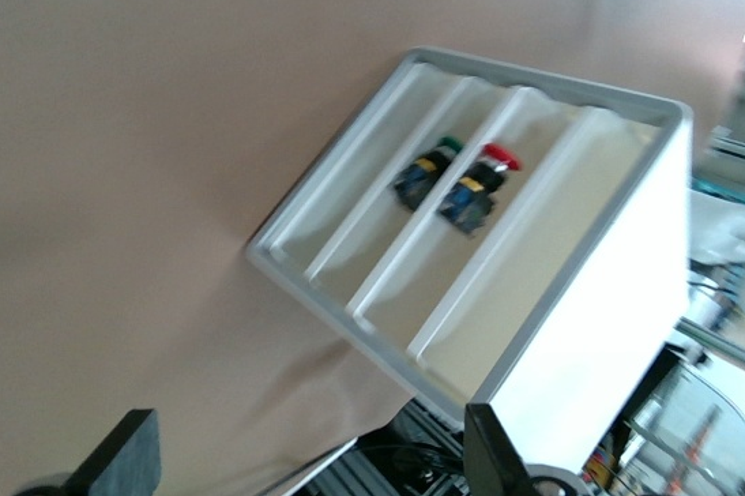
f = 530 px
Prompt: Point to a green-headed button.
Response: <428, 172>

